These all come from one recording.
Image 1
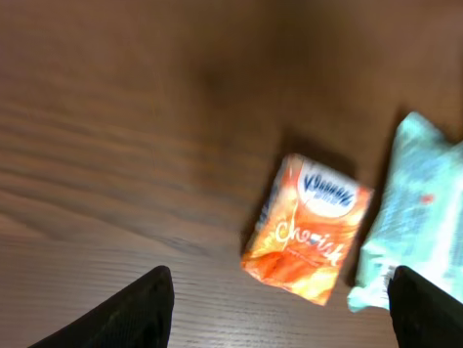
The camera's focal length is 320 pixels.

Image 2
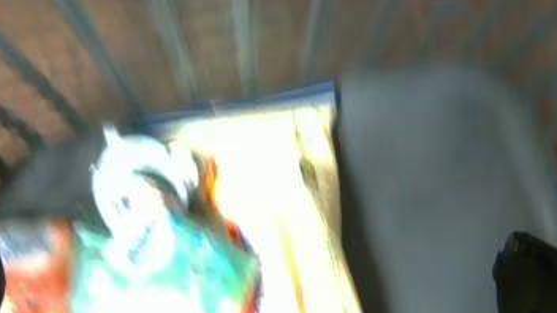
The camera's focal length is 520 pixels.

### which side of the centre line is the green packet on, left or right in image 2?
left

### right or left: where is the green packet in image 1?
right

